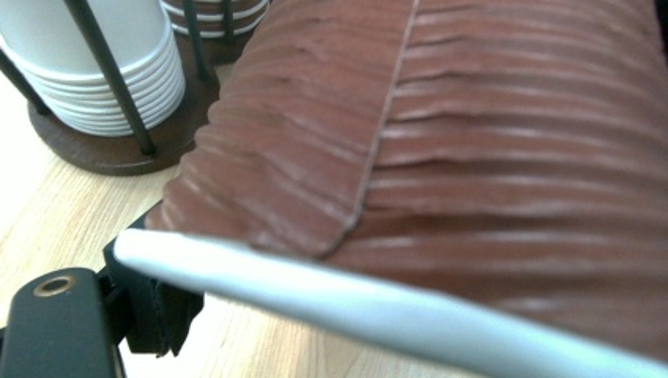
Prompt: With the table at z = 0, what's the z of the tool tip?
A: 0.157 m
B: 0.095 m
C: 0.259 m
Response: B

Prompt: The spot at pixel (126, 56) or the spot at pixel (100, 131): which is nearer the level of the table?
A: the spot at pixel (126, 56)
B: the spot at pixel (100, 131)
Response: B

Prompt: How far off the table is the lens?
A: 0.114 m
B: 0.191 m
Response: B

